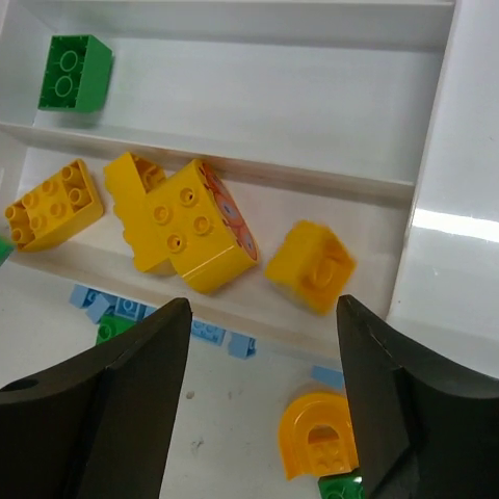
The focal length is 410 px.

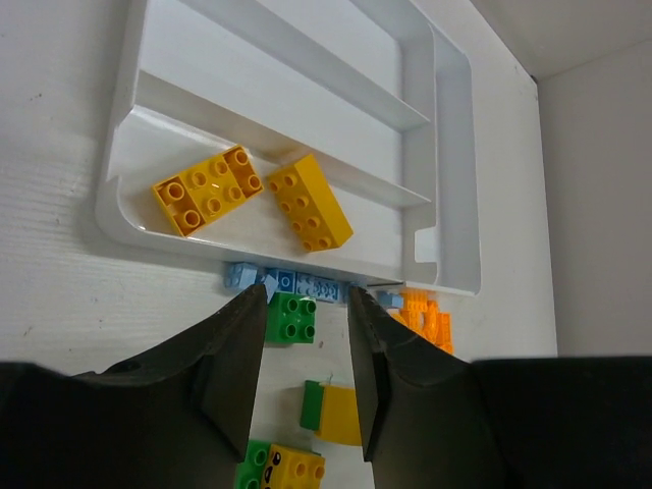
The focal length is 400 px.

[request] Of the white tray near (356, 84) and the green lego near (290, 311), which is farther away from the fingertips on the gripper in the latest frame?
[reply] the white tray
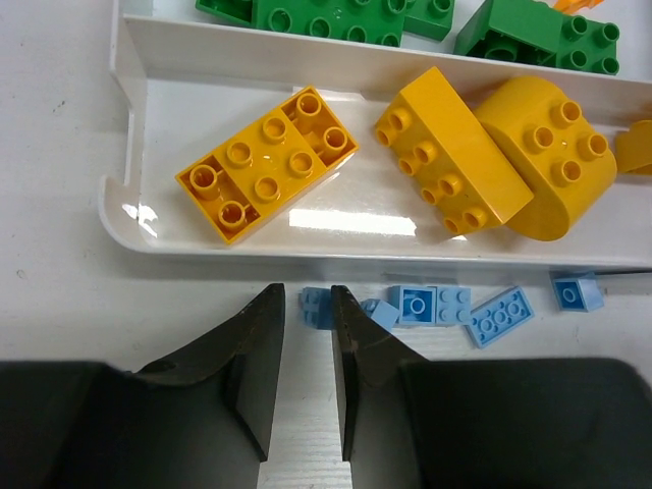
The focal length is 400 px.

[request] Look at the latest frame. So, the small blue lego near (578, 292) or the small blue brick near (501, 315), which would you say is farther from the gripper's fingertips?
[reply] the small blue lego
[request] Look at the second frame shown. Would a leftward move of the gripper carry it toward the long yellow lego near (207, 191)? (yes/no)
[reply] yes
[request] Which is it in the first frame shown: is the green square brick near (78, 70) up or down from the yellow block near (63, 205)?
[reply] up
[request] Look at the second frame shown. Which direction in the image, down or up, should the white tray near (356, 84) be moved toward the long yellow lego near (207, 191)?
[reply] down
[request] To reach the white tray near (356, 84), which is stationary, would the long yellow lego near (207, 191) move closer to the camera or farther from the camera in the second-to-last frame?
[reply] farther
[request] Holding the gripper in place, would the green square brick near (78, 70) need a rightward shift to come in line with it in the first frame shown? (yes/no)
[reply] yes
